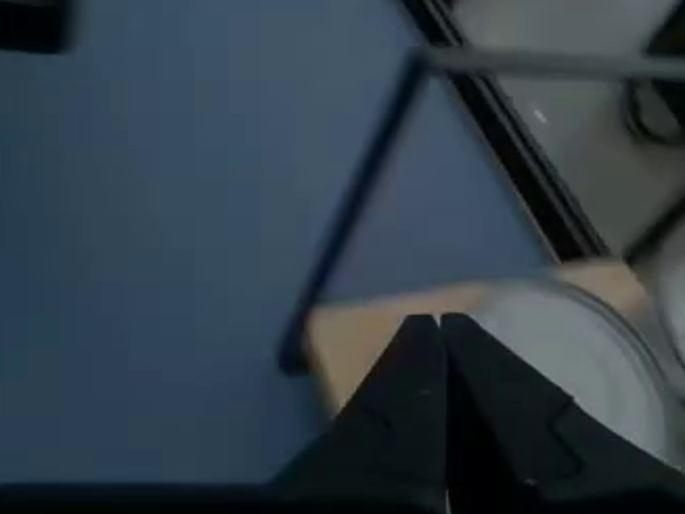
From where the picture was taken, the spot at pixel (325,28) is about 495 millimeters away.
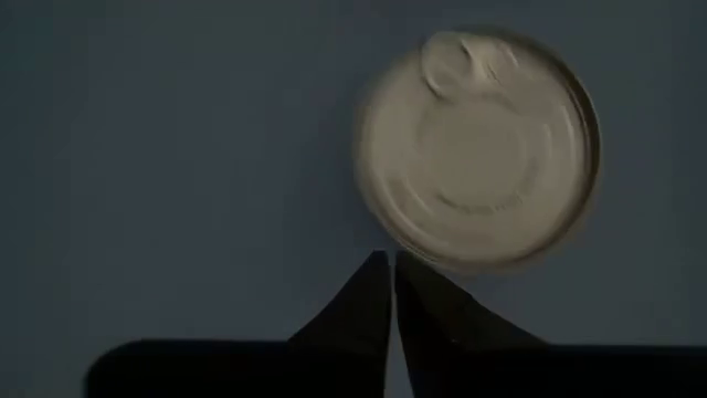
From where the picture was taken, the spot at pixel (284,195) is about 150 millimeters away.
